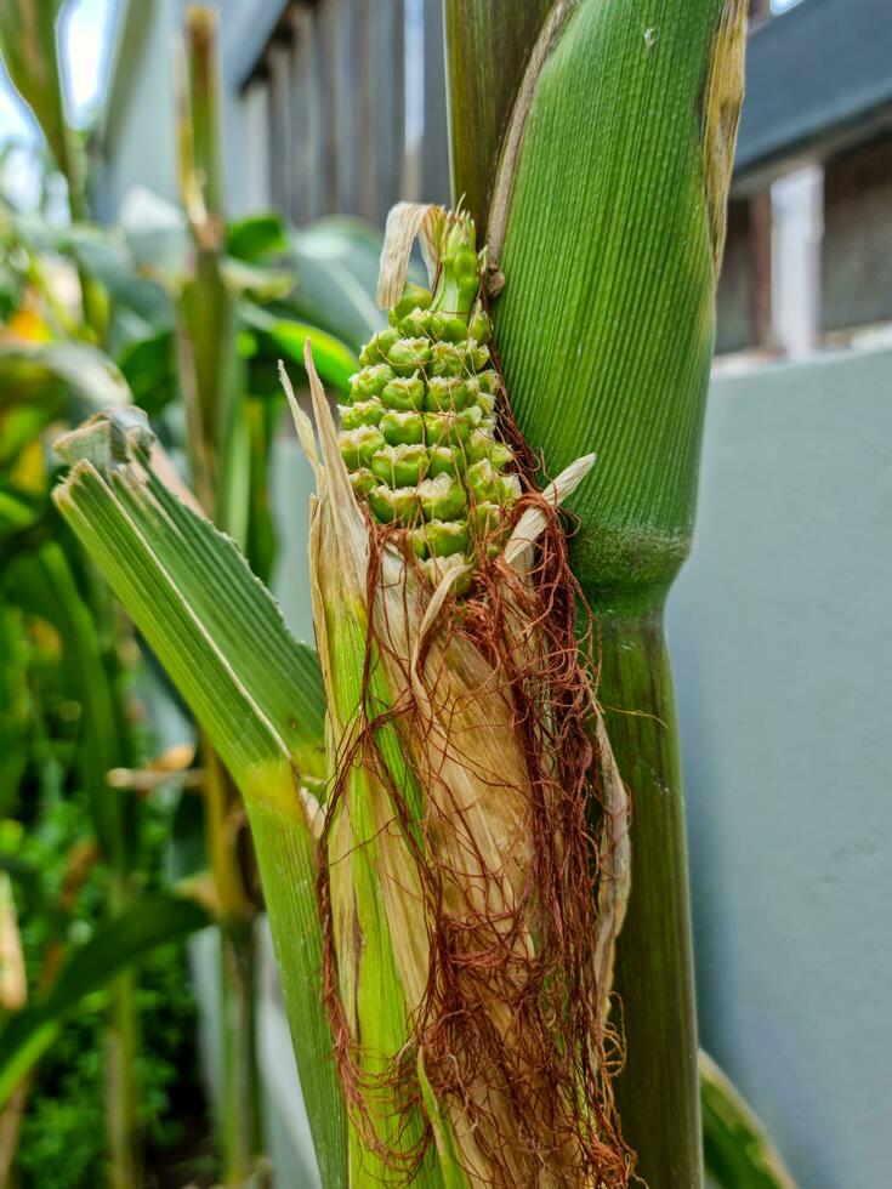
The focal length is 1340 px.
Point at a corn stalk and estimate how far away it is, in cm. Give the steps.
Position in the image: (220, 500)
Opposite edges: (194, 7), (245, 1179)
Span in pixels = sqrt((245 - 194)^2 + (1179 - 7)^2) = 1173 px
True span: about 75.0 cm
Depth = focal length * true span / span in pixels = 1340 * 75.0 / 1173 = 85.7 cm
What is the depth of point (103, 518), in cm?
55.4
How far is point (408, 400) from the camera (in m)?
0.520
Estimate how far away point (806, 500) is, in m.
0.651
